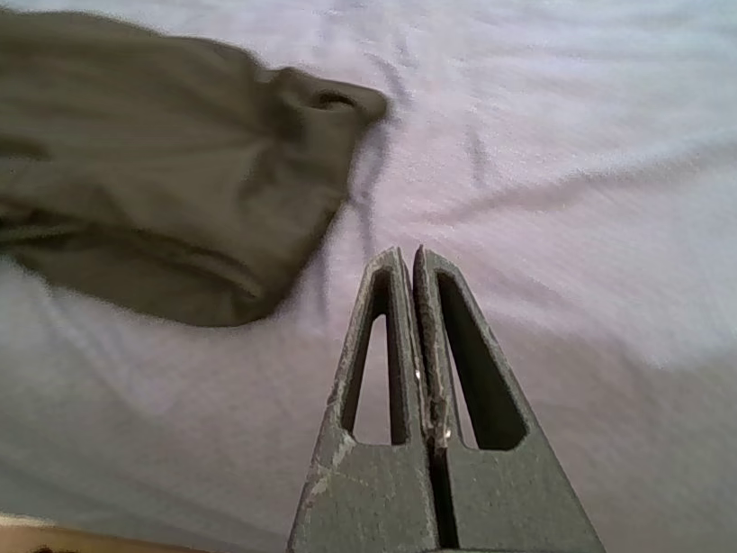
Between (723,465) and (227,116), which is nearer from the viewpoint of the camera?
(723,465)

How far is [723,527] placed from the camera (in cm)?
25.0

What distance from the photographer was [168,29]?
1.719ft

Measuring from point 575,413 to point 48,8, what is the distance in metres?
0.604

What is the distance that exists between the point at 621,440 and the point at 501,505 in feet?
0.704

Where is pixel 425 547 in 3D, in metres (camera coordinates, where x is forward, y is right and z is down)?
(0.066, 0.006, 0.031)

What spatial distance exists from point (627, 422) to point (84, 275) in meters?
0.286

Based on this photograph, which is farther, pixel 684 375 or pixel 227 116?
pixel 227 116

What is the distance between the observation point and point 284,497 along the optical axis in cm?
30.8

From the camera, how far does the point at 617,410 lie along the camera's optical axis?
0.262m

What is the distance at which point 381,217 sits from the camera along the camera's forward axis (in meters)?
0.342

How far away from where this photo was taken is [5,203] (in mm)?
331

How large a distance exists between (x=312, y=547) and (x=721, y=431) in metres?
0.250

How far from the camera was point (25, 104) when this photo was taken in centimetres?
37.0

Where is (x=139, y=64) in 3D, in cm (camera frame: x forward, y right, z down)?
(38.1, -15.3, -14.1)

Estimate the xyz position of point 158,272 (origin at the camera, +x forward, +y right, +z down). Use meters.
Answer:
(0.314, -0.115, -0.002)

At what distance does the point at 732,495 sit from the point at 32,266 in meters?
0.367

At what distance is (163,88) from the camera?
1.261 ft

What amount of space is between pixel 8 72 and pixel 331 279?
265 mm

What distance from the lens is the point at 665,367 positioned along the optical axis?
269 millimetres
